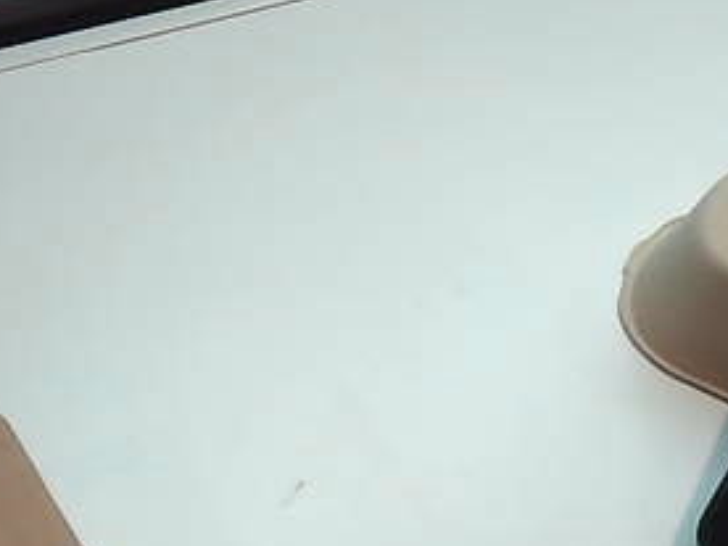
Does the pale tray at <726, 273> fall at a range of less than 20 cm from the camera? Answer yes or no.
no
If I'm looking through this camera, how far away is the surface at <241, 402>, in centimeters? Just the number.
45.1
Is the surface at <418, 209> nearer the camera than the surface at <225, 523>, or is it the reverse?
surface at <225, 523>
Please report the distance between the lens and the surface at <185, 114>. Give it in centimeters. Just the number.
56.2
